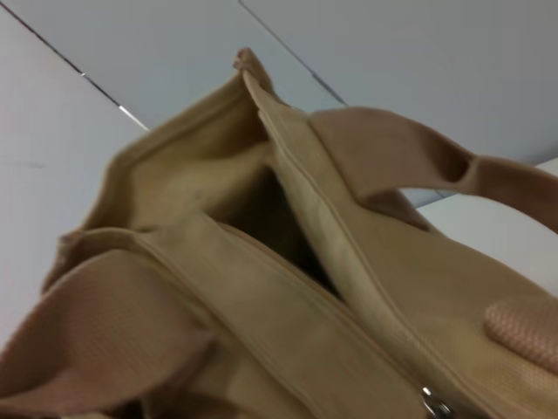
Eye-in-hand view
In the comparison between the spot at [58, 156] and the spot at [520, 13], the closer to the camera is the spot at [520, 13].
Looking through the camera, the spot at [60, 106] is about 32.9 inches away.
The depth at the spot at [10, 169] is 30.8 inches.
The distance separating the spot at [8, 51] and the spot at [130, 44] is roughly 9.5 inches.
The depth of the spot at [6, 122] is 31.4 inches.
Relative to the camera, the spot at [130, 44] sits at a depth of 28.6 inches.
The spot at [8, 51] sits 32.5 inches from the camera.
